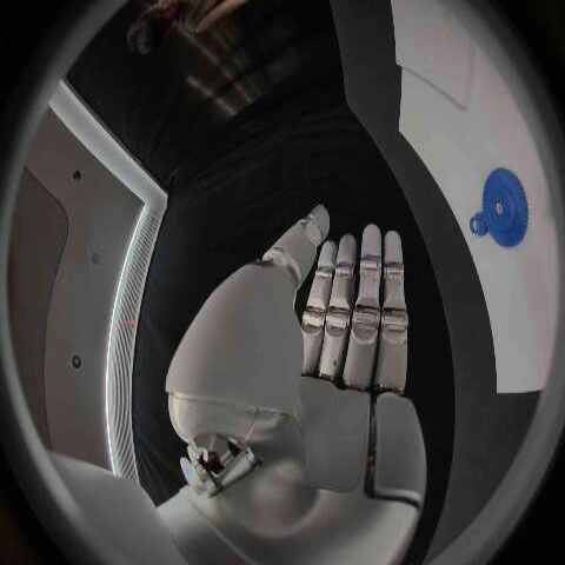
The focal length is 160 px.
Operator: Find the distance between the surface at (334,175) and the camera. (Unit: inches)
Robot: 26.8
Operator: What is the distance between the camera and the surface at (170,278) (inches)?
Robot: 39.2
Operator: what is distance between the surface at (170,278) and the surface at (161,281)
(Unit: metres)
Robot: 0.131
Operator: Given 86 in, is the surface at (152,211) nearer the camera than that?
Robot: Yes.
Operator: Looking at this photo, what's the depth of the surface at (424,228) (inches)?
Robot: 8.7
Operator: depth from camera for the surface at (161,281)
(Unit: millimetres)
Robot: 1036
